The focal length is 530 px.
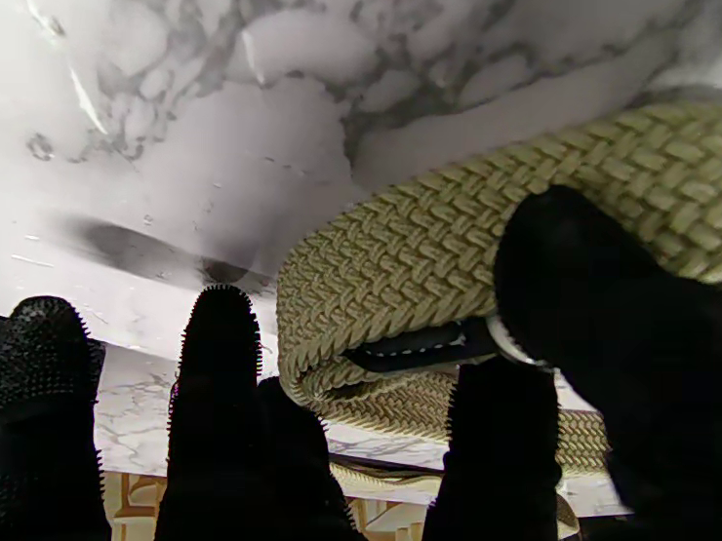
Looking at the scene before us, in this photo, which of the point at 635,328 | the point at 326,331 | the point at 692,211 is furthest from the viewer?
the point at 326,331

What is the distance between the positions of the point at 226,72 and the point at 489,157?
0.05 meters

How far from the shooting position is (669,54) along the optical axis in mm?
89

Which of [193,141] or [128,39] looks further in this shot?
[193,141]

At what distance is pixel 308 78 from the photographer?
0.295ft

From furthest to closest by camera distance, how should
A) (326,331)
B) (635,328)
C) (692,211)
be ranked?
(326,331) > (692,211) > (635,328)

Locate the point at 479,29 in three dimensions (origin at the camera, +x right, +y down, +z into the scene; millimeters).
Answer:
(18, -37, 83)

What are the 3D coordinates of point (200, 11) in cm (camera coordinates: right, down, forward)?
(-2.4, -3.9, 7.8)

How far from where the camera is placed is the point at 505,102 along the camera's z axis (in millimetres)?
97

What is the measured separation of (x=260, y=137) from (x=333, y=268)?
34 mm

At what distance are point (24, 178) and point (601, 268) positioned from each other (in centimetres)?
11.2

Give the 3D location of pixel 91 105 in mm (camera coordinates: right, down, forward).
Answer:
(-49, -30, 93)

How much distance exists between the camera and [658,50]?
0.09 m

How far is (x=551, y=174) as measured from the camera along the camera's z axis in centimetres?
9.8

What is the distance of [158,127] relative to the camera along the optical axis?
9.8 cm

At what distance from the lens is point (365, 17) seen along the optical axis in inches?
3.16

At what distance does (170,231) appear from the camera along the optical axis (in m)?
0.13

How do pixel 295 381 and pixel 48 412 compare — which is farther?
pixel 295 381

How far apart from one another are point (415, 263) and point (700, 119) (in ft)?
0.18

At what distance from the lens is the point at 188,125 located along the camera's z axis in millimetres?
98

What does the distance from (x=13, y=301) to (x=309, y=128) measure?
0.12 metres

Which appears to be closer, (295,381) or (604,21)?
(604,21)

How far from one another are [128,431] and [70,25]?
0.980 feet
